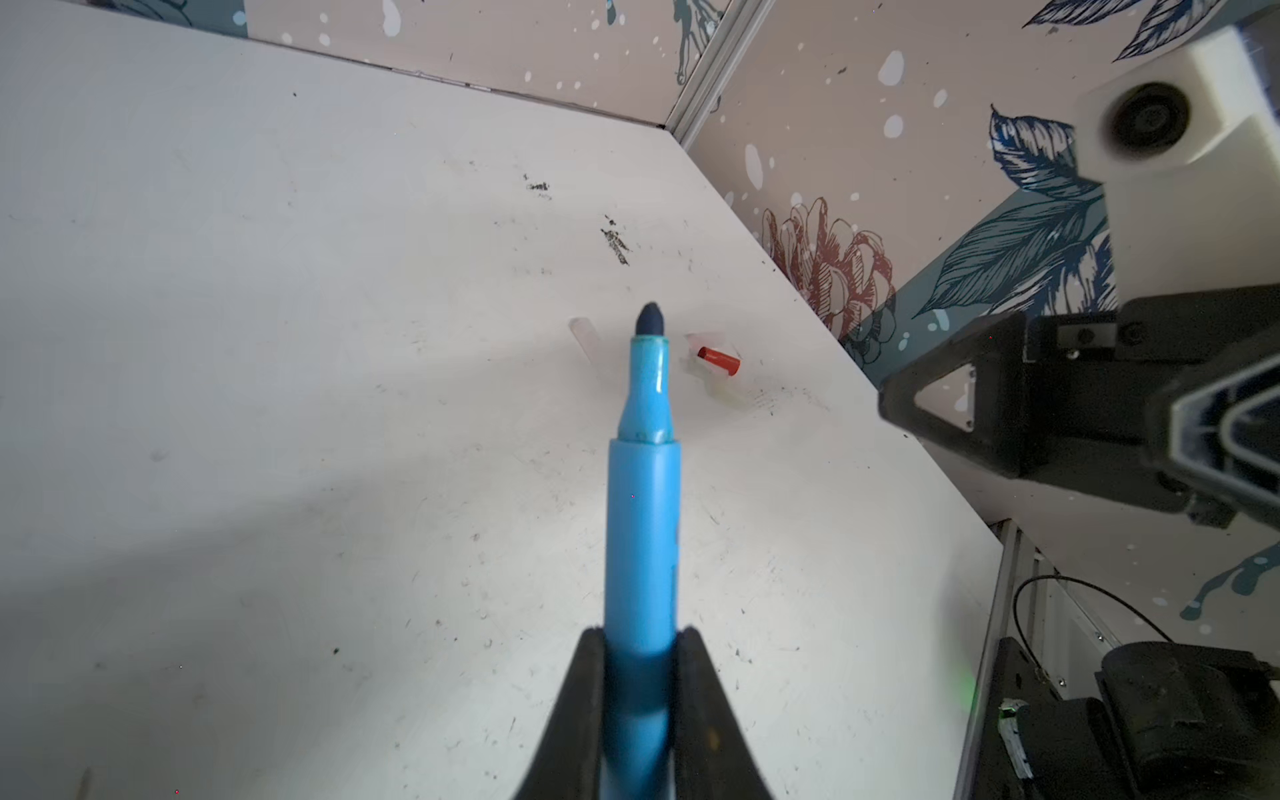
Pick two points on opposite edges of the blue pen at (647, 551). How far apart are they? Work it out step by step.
Actual span ~ 1.4 cm
Opposite edges: (606, 550), (677, 552)
Span in pixels = sqrt((677 - 606)**2 + (552 - 550)**2) = 71 px
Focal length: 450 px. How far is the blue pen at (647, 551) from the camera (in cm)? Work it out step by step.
Depth = focal length * actual span / span in pixels = 450 * 1.4 / 71 = 8.9 cm
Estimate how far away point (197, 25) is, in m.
0.355
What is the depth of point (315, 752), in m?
0.167
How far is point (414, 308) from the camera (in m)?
0.294
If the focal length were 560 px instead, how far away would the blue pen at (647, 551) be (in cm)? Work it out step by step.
Depth = focal length * actual span / span in pixels = 560 * 1.4 / 71 = 11.0 cm
